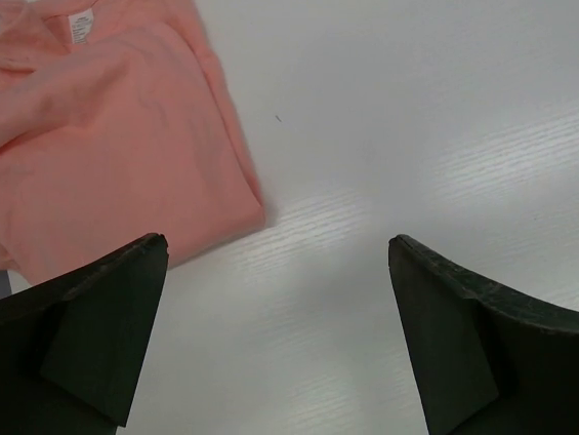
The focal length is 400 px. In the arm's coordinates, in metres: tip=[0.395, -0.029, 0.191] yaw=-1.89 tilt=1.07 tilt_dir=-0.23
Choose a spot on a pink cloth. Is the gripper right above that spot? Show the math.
Pink cloth: pixel (101, 142)
Where the gripper would land: (323, 251)
Gap right in the image ≈ -0.172 m
Gap up in the image ≈ 0.086 m
Image right, in the arm's axes = (cos(yaw), sin(yaw)) = (cos(-1.89), sin(-1.89)) = (-0.314, -0.949)
Image up, in the arm's axes = (-sin(yaw), cos(yaw)) = (0.949, -0.314)
Move = gap right × image right + gap up × image up = -0.172 × (-0.314, -0.949) + 0.086 × (0.949, -0.314) = (0.136, 0.136) m
New position = tip + move = (0.395, -0.029) + (0.136, 0.136) = (0.531, 0.107) m
Distance to move = √(0.136² + 0.136²) = 0.192 m
Lined up (within 0.02 m)? 0.192 ≥ 0.02, so no
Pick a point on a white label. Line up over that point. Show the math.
White label: pixel (81, 22)
Where the gripper would land: (323, 251)
Gap right in the image ≈ -0.223 m
Gap up in the image ≈ 0.215 m
Image right, in the arm's axes = (cos(yaw), sin(yaw)) = (cos(-1.89), sin(-1.89)) = (-0.314, -0.949)
Image up, in the arm's axes = (-sin(yaw), cos(yaw)) = (0.949, -0.314)
Move = gap right × image right + gap up × image up = -0.223 × (-0.314, -0.949) + 0.215 × (0.949, -0.314) = (0.274, 0.144) m
New position = tip + move = (0.395, -0.029) + (0.274, 0.144) = (0.669, 0.115) m
Distance to move = √(0.274² + 0.144²) = 0.310 m
Already lined up (within 0.02 m)? 0.310 ≥ 0.02, so no
